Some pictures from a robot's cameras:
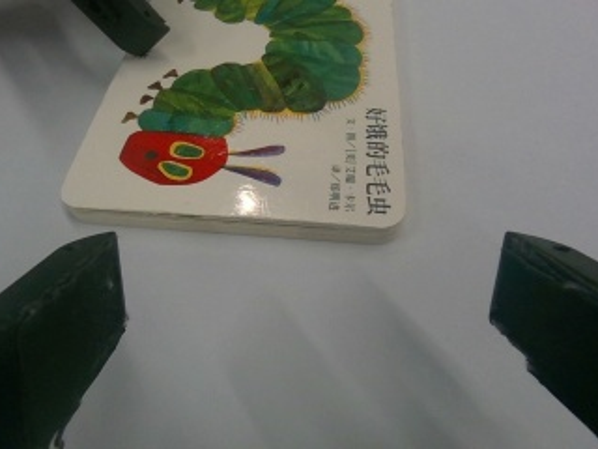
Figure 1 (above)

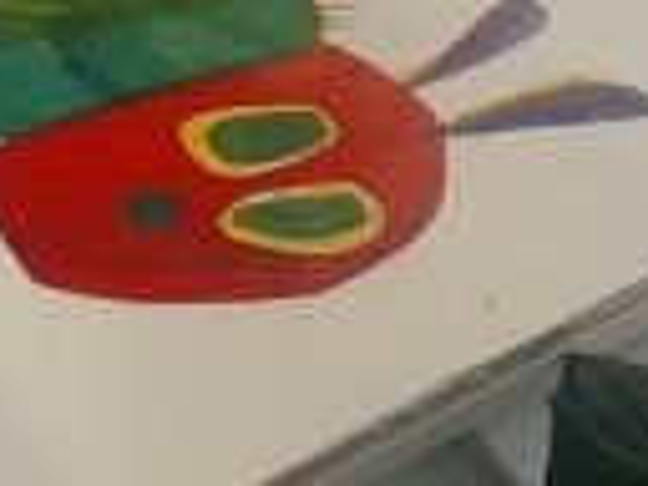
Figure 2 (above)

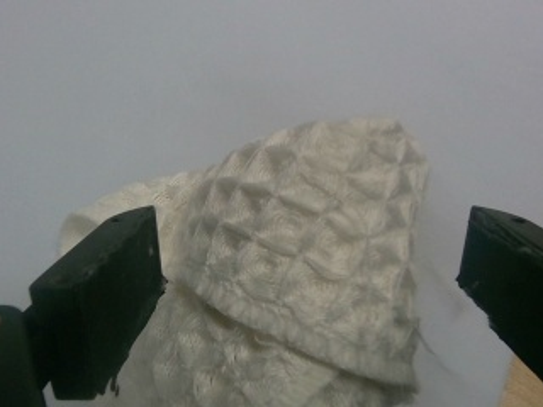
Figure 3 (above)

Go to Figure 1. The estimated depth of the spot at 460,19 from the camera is 23 cm.
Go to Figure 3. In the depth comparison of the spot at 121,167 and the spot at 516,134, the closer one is the spot at 121,167.
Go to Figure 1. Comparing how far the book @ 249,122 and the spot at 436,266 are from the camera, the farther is the book @ 249,122.
